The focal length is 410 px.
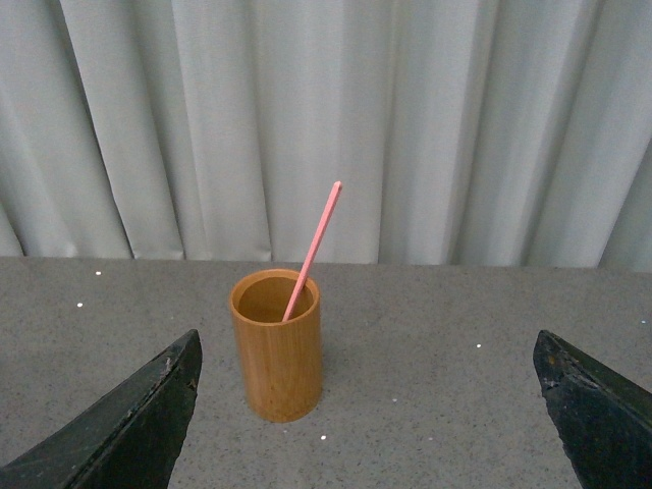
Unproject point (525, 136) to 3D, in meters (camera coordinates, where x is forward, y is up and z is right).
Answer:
(0.560, 0.158, 0.276)

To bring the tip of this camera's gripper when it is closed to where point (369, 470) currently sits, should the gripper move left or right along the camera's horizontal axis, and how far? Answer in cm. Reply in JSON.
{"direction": "right", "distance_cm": 3.0}

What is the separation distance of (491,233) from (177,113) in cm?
50.6

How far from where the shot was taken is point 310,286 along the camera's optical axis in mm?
382

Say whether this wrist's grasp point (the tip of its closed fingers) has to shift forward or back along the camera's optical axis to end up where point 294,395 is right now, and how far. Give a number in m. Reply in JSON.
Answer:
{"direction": "forward", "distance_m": 0.282}

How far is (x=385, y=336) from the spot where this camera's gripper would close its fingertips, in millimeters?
415

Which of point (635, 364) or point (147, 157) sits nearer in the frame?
point (635, 364)

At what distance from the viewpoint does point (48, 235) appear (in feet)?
2.14

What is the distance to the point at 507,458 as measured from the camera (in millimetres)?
367

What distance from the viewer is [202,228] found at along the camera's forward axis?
2.087 ft

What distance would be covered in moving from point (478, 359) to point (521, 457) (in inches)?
4.76

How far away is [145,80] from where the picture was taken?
0.52 m

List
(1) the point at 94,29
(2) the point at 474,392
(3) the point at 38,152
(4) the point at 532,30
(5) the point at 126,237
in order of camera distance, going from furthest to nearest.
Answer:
1. (5) the point at 126,237
2. (3) the point at 38,152
3. (4) the point at 532,30
4. (1) the point at 94,29
5. (2) the point at 474,392

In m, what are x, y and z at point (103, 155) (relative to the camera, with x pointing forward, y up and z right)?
(0.549, 0.129, -0.304)

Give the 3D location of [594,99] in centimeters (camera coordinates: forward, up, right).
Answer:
(54.9, 20.6, 36.7)

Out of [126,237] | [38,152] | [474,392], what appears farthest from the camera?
[126,237]

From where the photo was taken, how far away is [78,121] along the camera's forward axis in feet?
1.77

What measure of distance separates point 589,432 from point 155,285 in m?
0.59

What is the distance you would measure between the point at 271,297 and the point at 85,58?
0.37 m

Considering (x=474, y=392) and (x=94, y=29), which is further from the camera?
(x=94, y=29)

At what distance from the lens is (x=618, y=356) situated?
47.7cm

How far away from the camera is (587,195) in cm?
60.6

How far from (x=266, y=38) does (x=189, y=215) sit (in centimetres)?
28.1

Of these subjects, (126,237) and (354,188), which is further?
(126,237)

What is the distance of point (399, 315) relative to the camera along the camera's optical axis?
535mm

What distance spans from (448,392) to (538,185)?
34.0cm

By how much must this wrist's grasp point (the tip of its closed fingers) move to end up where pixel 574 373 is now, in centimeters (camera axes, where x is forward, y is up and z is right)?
(-1.6, -0.4, 4.4)
